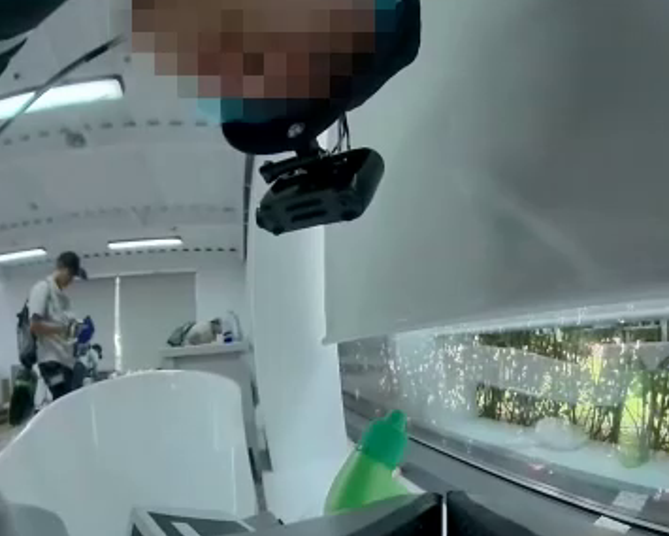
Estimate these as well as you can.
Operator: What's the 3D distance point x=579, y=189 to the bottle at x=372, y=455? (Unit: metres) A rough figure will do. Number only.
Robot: 0.22
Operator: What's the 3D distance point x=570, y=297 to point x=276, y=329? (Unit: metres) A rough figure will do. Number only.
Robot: 0.67
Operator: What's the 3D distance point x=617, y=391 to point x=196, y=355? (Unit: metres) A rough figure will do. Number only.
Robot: 1.78
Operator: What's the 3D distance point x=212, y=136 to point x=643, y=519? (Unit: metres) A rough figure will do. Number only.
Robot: 3.74
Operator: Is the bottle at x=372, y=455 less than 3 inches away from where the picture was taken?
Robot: No.
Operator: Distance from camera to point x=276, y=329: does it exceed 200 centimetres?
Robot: No.
